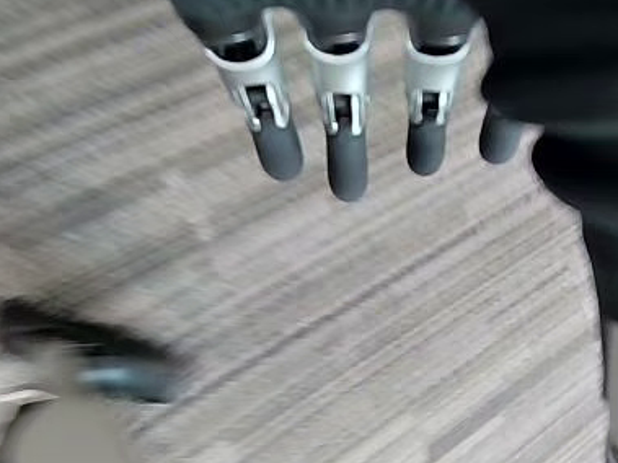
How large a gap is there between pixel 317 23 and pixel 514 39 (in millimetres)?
67

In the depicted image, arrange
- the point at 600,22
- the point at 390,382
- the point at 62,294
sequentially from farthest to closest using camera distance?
the point at 390,382, the point at 62,294, the point at 600,22

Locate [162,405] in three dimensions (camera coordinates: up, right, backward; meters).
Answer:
(-0.211, -0.175, -0.616)

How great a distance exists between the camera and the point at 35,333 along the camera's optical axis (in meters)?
0.569

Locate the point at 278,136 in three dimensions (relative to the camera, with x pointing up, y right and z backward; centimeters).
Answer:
(3.2, -1.0, -17.8)

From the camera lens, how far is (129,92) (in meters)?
0.600

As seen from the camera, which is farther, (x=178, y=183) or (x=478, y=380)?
(x=478, y=380)

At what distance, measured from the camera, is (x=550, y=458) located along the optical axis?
0.810 m

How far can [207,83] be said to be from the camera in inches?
24.53

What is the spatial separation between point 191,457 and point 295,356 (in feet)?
0.580

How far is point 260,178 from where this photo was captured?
646 millimetres

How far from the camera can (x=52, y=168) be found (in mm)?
581

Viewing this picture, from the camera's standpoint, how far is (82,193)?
0.588 metres

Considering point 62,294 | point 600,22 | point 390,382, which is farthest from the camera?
point 390,382

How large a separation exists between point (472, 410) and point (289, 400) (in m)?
0.313

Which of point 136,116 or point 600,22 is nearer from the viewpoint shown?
point 600,22

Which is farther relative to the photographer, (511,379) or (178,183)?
(511,379)

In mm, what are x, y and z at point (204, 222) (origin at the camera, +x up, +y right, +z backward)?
(9, -123, -626)

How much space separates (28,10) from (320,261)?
1.330ft

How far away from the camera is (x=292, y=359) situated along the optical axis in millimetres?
666

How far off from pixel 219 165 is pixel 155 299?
17.5cm

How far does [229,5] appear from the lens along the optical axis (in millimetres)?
89

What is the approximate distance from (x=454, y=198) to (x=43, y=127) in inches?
20.48
